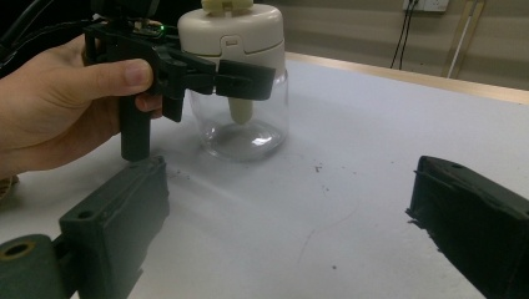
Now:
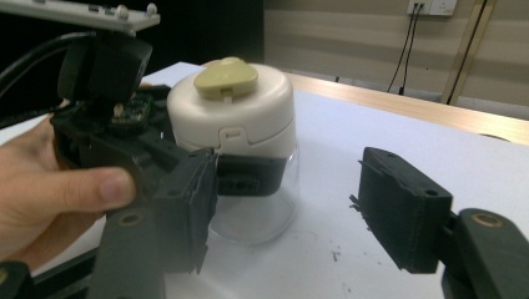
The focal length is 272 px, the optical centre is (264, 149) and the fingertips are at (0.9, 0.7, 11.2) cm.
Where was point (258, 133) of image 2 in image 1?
[253, 44]
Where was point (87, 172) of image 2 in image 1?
[114, 63]
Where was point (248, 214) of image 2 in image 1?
[240, 137]
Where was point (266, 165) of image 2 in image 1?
[258, 68]
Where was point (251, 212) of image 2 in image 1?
[242, 135]
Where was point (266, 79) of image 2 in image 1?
[259, 6]
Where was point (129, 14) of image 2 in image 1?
out of view
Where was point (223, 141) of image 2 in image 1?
[224, 48]
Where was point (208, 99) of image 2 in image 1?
[212, 16]
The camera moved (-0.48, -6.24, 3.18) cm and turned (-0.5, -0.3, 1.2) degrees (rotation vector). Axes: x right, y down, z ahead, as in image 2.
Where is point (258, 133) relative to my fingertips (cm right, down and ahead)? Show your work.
In image 1: (253, 44)
Lens distortion: small
With the camera's turn undone = (253, 44) rotated by (0.5, 0.3, -1.2) degrees = (252, 42)
Shift in y = 42 - 133 = -91 px
Pixels from centre = 42 - 149 = -107 px
Depth = (focal length * move down - pixels from centre * move ahead) / shift = (272 * (-6.24) - (-107) * 3.18) / (-91) = (-1697.28 - (-340.26)) / (-91) = -1357.02 / (-91) = 14.9 cm
Right of the camera = (x - centre x) * depth / focal length = (258 - 264) * 14.9 / 272 = -0.3 cm
Down from the camera = (y - centre y) * depth / focal length = (133 - 149) * 14.9 / 272 = -0.9 cm
From the fingertips = (right, down, depth) - fingertips = (-0.3, -0.9, 14.9) - (0.9, 0.7, 11.2) = (-1.2, -1.6, 3.7) cm
Would the fingertips close on that exact spot? no
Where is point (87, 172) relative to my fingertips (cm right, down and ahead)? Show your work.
In image 1: (114, 63)
Lens distortion: small
With the camera's turn undone = (114, 63) rotated by (0.5, 0.3, -1.2) degrees = (114, 64)
Shift in y = 64 - 172 = -108 px
Pixels from centre = 64 - 149 = -85 px
Depth = (focal length * move down - pixels from centre * move ahead) / shift = (272 * (-6.24) - (-85) * 3.18) / (-108) = (-1697.28 - (-270.3)) / (-108) = -1426.98 / (-108) = 13.2 cm
Right of the camera = (x - centre x) * depth / focal length = (87 - 264) * 13.2 / 272 = -8.6 cm
Down from the camera = (y - centre y) * depth / focal length = (172 - 149) * 13.2 / 272 = 1.1 cm
From the fingertips = (right, down, depth) - fingertips = (-8.6, 1.1, 13.2) - (0.9, 0.7, 11.2) = (-9.5, 0.4, 2.0) cm
Would the fingertips close on that exact spot? no
